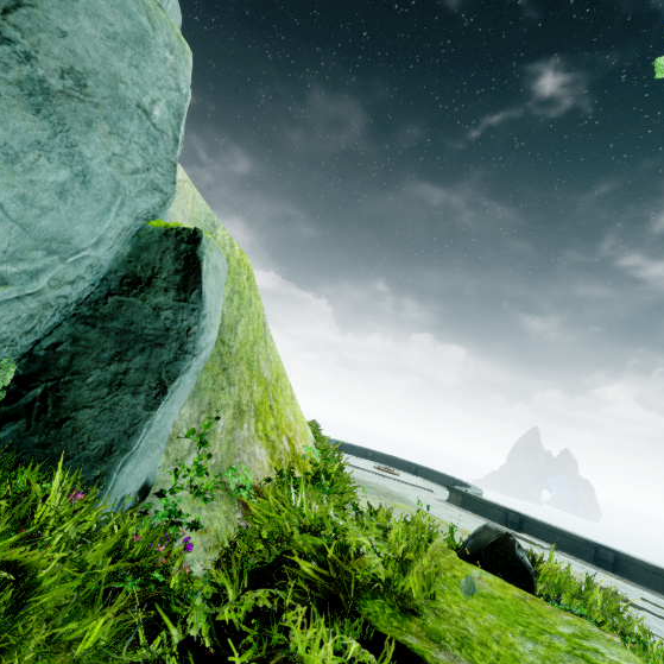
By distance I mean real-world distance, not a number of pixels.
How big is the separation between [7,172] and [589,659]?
4880 millimetres

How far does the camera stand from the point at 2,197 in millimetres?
2483

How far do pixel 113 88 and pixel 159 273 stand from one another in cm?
154

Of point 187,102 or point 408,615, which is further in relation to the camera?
point 187,102

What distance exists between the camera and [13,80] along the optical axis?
252 cm

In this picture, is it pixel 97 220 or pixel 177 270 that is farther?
pixel 177 270

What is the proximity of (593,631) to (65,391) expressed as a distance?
14.6 feet

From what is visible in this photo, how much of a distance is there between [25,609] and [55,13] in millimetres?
3777

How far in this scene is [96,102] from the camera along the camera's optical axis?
9.69 ft

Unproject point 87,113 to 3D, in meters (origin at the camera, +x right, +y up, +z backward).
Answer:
(-1.92, 1.71, -2.91)

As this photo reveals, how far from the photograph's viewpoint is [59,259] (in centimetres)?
292

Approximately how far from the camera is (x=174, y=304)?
11.9 feet

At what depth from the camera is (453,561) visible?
3.40 meters

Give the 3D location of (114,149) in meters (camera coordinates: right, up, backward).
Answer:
(-1.83, 1.54, -3.14)

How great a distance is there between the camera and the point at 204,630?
1584mm

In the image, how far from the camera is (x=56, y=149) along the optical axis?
2761 mm

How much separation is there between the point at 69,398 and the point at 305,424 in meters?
5.01

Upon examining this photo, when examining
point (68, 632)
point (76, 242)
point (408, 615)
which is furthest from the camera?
point (76, 242)

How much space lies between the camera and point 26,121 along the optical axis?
2.60m

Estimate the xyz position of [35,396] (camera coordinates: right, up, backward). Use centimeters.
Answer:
(-239, -52, -297)

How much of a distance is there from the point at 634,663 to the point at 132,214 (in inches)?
197

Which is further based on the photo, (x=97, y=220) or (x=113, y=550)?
(x=97, y=220)

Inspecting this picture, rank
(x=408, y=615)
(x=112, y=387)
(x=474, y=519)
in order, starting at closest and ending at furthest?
1. (x=408, y=615)
2. (x=112, y=387)
3. (x=474, y=519)
